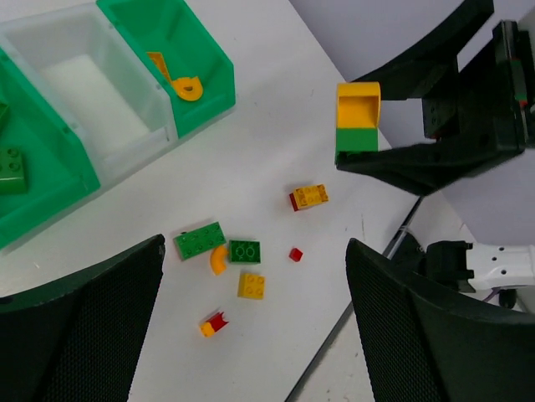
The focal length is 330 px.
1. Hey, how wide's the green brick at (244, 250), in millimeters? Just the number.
33
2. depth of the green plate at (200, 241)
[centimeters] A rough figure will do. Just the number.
42
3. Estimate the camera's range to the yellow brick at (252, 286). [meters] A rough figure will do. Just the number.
0.46
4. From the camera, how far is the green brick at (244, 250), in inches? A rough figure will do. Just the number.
18
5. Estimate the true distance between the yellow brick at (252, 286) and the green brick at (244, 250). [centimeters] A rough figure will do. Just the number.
5
